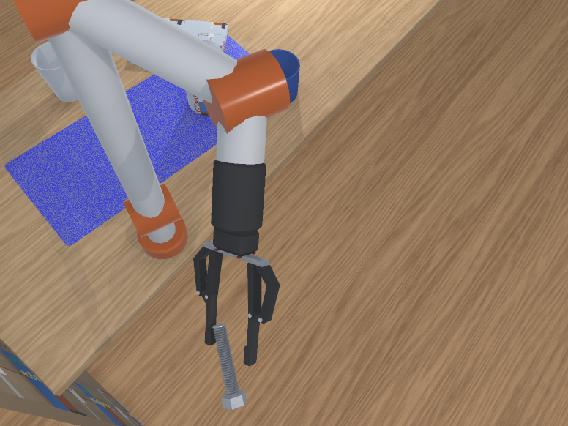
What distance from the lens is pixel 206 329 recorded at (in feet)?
1.903

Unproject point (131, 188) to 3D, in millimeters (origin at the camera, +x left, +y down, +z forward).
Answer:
(217, -35, 700)

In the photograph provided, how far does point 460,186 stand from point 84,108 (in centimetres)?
164.8

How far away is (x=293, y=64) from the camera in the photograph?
1.047 m

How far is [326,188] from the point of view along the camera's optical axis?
6.217 ft

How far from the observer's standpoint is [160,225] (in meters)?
0.799

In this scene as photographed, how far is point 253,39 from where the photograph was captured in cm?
115.5

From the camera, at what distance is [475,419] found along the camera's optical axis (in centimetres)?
153.0

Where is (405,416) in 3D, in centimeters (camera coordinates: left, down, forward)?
(-37.9, 63.4, 152.6)

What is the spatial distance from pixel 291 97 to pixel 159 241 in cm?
42.6

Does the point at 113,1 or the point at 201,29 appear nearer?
the point at 113,1

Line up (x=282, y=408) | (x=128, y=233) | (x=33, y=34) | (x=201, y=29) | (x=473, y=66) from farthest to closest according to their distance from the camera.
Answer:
(x=473, y=66) > (x=282, y=408) > (x=201, y=29) > (x=128, y=233) > (x=33, y=34)

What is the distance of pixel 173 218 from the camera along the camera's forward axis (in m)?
0.804

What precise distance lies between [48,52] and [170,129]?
0.285 m

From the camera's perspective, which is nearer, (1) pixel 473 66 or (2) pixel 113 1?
(2) pixel 113 1

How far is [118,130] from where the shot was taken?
1.916ft

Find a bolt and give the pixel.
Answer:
(233, 393)

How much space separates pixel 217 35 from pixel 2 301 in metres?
0.715
